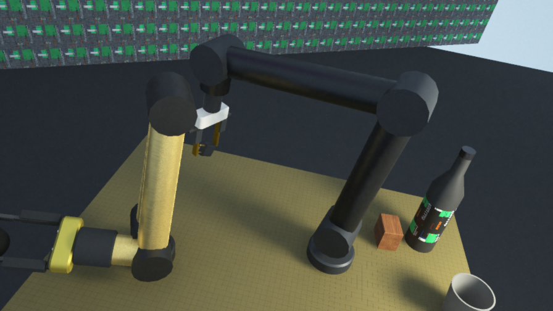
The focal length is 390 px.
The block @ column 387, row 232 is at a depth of 94.7 centimeters.
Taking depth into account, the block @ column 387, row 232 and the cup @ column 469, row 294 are 21.5 centimeters apart.
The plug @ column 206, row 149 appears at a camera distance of 95.3 centimeters.
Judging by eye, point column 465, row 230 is 232.3 centimeters from the camera.
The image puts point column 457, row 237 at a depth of 105.9 centimeters.
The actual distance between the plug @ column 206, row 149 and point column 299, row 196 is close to 30.5 centimeters.
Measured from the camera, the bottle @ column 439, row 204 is 90.2 centimeters away.
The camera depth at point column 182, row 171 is 110.7 centimeters.
